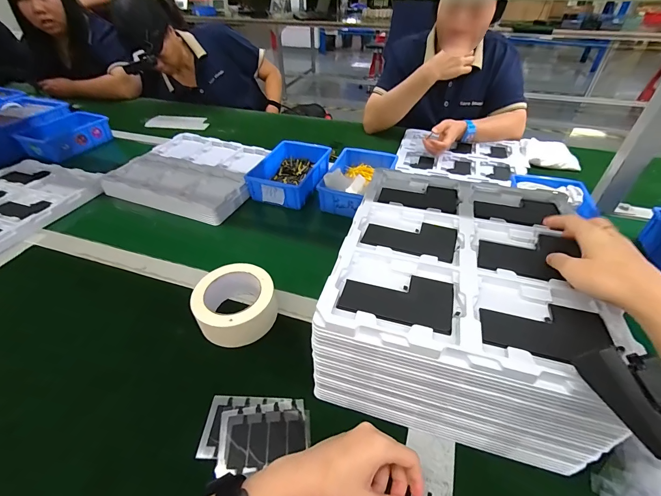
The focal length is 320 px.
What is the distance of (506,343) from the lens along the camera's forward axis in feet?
0.915

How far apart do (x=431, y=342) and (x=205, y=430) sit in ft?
0.885

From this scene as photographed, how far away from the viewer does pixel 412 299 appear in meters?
0.316

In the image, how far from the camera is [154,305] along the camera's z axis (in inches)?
23.01

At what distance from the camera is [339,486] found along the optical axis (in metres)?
0.268

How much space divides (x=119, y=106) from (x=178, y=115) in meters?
0.290

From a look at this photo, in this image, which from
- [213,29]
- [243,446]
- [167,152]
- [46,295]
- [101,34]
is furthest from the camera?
[101,34]

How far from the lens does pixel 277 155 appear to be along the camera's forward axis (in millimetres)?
771

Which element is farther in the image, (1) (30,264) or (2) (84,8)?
(2) (84,8)

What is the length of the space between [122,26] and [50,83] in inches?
18.90

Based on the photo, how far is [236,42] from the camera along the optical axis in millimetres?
1122

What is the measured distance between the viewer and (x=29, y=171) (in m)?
0.834

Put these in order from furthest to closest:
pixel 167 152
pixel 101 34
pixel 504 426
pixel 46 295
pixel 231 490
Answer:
pixel 101 34, pixel 167 152, pixel 46 295, pixel 504 426, pixel 231 490

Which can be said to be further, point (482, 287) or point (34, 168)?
point (34, 168)

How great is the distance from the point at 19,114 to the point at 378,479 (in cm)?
139.2

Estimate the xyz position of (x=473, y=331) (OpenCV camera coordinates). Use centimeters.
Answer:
(12.5, 7.3, 28.1)

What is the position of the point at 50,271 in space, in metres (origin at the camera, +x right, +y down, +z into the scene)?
(-0.494, 0.041, 0.564)

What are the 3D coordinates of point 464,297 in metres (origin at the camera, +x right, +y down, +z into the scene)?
(0.130, 0.048, 0.310)

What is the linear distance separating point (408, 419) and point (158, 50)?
1284 mm

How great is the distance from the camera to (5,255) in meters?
0.609

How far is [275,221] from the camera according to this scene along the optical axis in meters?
0.680

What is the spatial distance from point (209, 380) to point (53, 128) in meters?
1.003

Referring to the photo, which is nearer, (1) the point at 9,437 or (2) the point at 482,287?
(2) the point at 482,287
